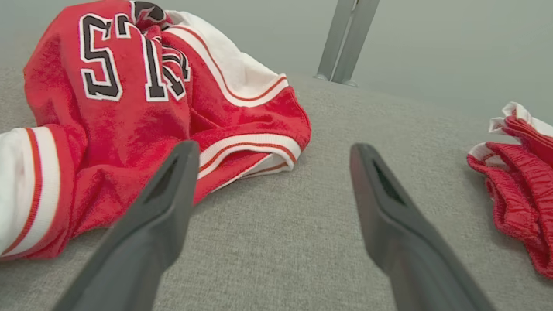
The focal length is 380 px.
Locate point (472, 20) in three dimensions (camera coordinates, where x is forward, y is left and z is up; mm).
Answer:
(734, -382, 265)

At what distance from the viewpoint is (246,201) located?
26.1 cm

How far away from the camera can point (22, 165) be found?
18.9 centimetres

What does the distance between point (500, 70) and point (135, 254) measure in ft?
2.94

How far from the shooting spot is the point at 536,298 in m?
0.25

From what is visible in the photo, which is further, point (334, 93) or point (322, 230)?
point (334, 93)

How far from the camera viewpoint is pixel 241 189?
0.27 m

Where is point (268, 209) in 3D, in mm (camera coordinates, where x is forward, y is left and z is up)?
(260, 6, -36)

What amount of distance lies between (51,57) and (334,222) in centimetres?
22.0

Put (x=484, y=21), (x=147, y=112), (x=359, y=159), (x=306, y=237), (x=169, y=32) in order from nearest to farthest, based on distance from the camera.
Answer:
(x=359, y=159)
(x=147, y=112)
(x=306, y=237)
(x=169, y=32)
(x=484, y=21)

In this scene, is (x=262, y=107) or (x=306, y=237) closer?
(x=306, y=237)

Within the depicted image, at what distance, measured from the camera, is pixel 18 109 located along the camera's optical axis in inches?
11.51

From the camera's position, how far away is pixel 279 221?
10.00 inches

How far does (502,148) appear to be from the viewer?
0.31m

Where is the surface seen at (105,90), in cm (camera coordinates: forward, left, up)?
(22.3, 10.3, 3.9)

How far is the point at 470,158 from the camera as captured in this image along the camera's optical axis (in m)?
0.34

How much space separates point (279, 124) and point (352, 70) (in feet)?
1.85

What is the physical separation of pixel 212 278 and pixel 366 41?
0.67 metres

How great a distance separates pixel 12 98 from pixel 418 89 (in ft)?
2.46

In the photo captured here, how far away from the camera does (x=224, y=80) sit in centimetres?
31.8

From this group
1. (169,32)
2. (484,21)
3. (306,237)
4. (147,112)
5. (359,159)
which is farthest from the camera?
(484,21)

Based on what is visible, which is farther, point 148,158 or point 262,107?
point 262,107

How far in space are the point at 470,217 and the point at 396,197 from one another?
0.25m
